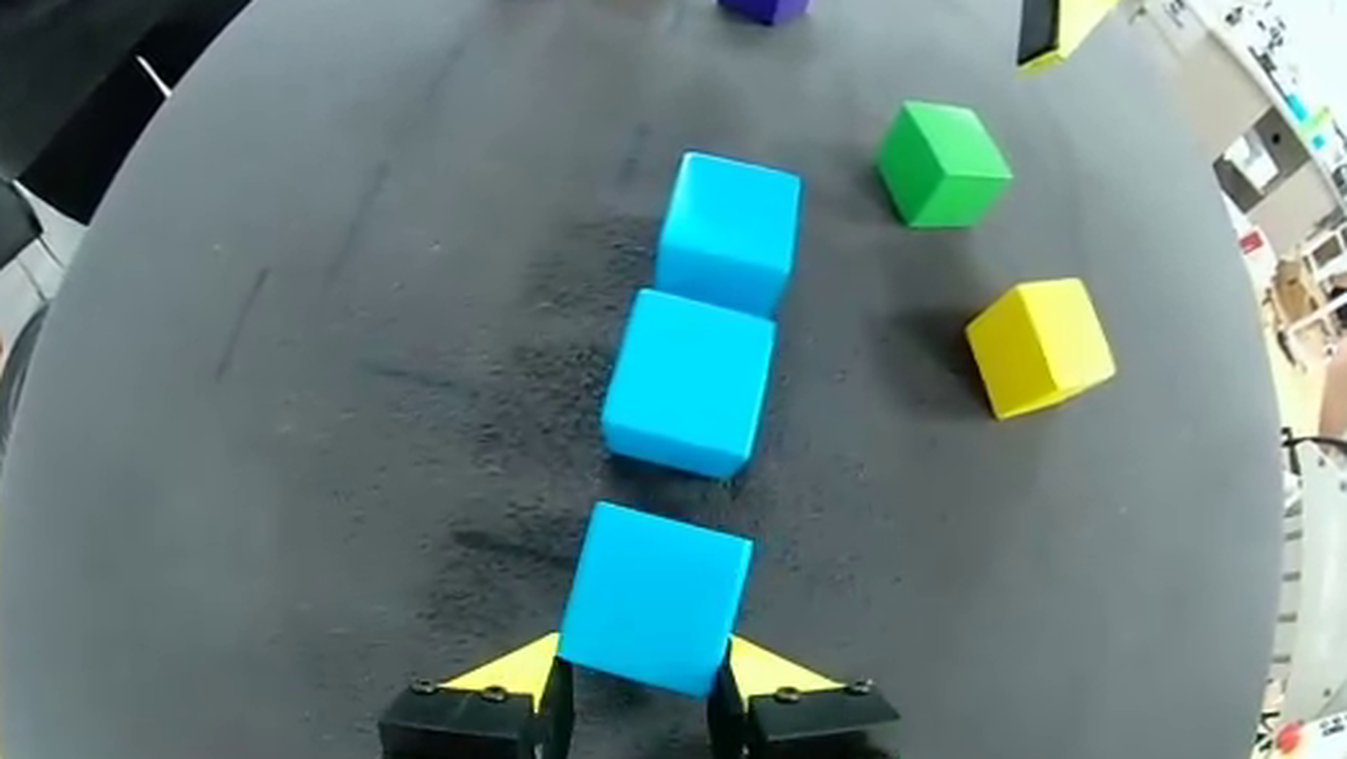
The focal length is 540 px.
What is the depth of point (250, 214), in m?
0.154
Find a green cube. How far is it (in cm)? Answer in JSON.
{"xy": [942, 165], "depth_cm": 12.3}
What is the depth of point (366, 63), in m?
0.173
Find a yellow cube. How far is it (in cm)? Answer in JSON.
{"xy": [1039, 346], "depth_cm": 11.0}
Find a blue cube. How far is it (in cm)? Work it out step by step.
Pixel: (656, 590)
Endpoints: (573, 579), (733, 621)
Apparent size = sqrt((733 - 573)**2 + (621 - 579)**2) = 165 px
True size ~ 3.1 cm
Distance from the camera = focal length * true size / apparent size = 540 * 3.1 / 165 = 10.1 cm
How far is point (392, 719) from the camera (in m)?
0.065
